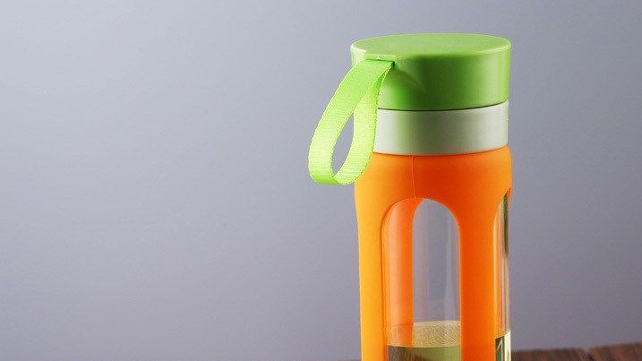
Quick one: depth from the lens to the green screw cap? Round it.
22 inches
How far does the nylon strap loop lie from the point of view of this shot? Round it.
22 inches
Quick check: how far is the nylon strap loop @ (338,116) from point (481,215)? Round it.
3 inches
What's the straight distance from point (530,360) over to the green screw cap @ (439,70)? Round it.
19 inches
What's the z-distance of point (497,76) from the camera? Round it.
23 inches
